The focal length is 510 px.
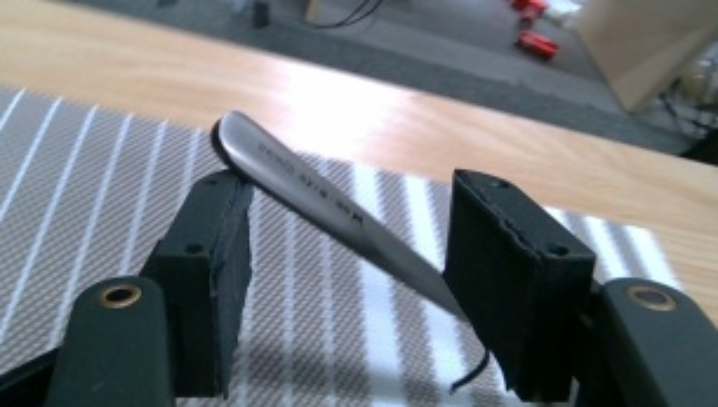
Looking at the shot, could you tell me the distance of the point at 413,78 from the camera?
150.0 cm

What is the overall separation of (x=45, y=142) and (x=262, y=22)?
1.35 metres

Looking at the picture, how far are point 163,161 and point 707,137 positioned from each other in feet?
5.29

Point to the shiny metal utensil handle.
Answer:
(326,208)

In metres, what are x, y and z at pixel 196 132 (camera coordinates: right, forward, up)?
(-0.062, 0.189, 0.027)

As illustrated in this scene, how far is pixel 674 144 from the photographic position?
1.81m

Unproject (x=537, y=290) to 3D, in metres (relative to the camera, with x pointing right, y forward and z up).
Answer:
(0.025, 0.076, -0.012)

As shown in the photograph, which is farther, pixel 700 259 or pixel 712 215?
pixel 712 215

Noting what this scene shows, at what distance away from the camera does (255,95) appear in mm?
215

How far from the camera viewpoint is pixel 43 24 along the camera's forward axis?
19.4 cm

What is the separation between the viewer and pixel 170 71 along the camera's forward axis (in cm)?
20.5

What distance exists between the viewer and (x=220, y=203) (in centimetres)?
8.4

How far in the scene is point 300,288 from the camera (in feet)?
0.55

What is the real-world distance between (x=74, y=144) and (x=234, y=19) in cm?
131.2

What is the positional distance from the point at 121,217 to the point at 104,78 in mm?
67

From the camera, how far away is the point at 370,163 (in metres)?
0.21

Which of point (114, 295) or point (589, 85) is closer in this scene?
point (114, 295)

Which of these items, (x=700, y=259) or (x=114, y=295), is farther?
(x=700, y=259)
